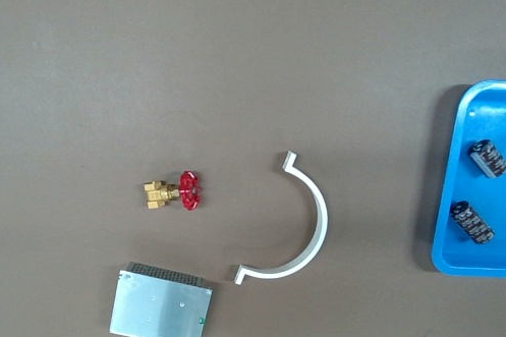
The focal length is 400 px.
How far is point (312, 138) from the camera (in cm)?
53.7
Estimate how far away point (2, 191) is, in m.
0.551
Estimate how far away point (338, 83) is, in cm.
52.1
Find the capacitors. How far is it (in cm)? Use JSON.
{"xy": [472, 221], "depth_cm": 53.4}
